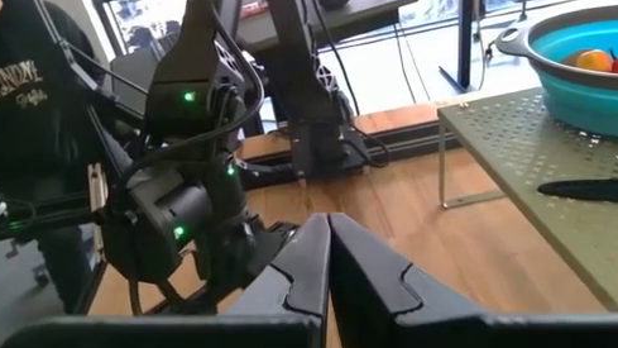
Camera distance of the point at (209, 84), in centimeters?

31.6cm

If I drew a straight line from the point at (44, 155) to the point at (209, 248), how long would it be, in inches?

44.9in

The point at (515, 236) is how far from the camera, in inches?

20.4in

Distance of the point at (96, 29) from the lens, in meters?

3.097m

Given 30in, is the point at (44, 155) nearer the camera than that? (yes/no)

No

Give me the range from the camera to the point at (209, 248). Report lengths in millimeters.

362mm

